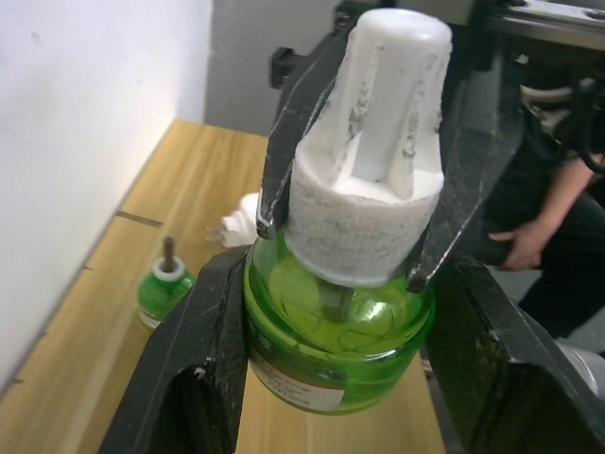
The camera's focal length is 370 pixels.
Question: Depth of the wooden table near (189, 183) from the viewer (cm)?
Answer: 45.0 cm

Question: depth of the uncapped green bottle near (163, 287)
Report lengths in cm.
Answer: 26.8 cm

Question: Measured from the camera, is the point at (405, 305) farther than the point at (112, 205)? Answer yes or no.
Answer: no

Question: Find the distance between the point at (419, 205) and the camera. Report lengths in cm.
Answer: 5.6 cm

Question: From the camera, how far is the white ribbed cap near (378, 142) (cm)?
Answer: 5.6 cm

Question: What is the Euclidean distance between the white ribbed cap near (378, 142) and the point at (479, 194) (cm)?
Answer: 2.6 cm

